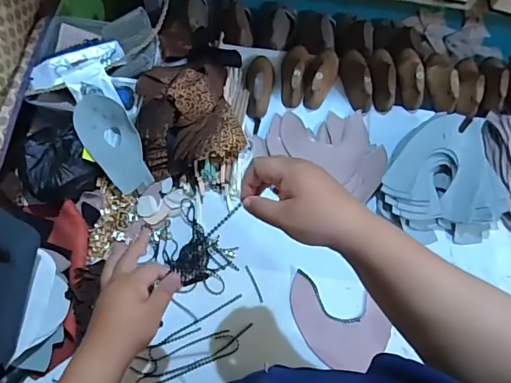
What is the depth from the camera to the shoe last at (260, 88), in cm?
79.8
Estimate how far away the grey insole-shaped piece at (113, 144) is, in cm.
69.8
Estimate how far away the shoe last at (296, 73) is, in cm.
81.1
